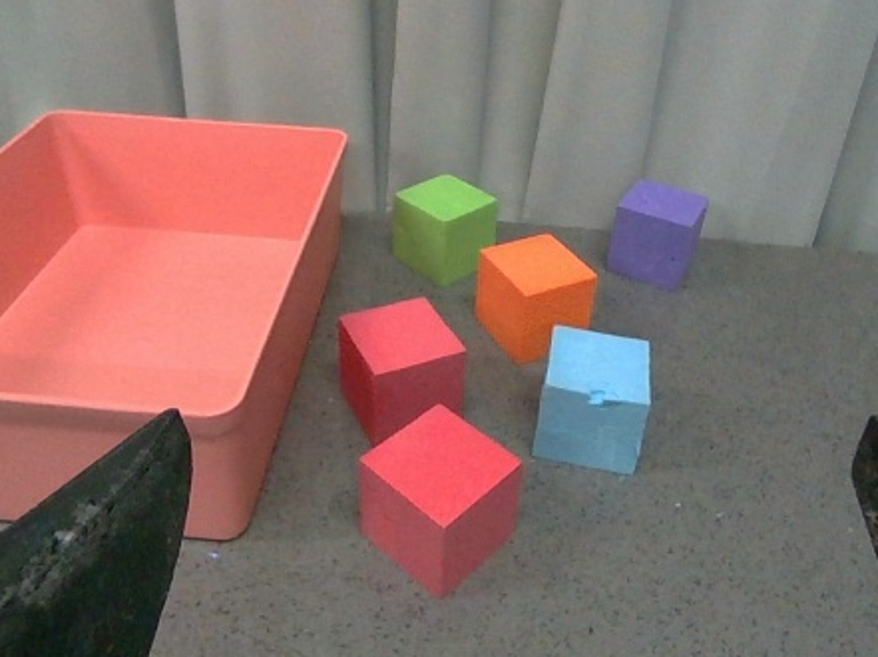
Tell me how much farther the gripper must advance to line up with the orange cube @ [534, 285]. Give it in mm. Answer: around 385 mm
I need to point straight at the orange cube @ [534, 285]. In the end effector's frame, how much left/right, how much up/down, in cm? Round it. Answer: 5 cm to the right, 19 cm down
